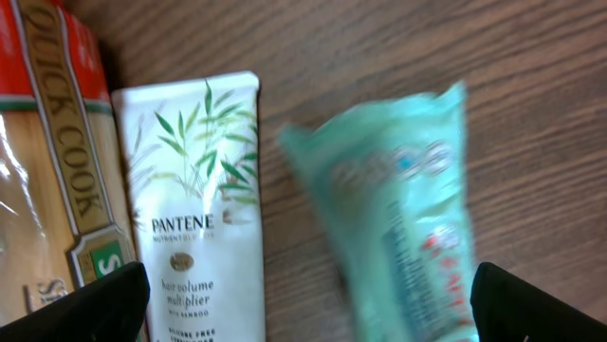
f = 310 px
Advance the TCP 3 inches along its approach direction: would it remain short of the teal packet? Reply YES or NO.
NO.
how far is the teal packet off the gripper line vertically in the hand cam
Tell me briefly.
Should be 0.5 inches up.
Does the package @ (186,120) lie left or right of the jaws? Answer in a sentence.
Pretty sure it's left.
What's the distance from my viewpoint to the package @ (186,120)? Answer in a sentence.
It's roughly 5.7 inches from the lens.
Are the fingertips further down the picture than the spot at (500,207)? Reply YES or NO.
YES.
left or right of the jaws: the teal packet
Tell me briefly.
Right, I think.
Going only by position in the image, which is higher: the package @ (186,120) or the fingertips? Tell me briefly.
In the image, the package @ (186,120) appears higher than the fingertips.
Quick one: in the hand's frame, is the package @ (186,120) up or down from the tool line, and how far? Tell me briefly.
A correction of 1.2 inches up.
